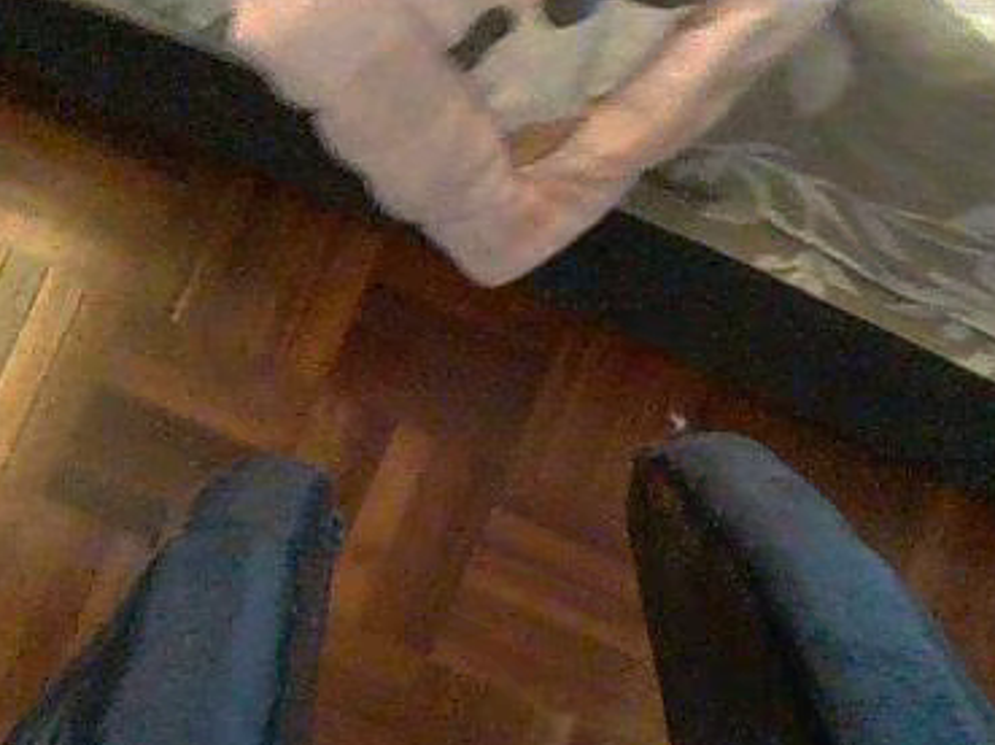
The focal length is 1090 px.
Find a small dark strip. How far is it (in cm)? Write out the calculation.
Pixel: (486, 33)
Edges: (456, 62), (507, 11)
Apparent size = √((507 − 456)² + (62 − 11)²) = 72 px
True size ≈ 2.1 cm
Depth = focal length × true size / apparent size = 1090 × 2.1 / 72 = 31.8 cm
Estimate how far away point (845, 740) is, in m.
0.060
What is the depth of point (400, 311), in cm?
69.8
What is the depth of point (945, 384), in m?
0.569
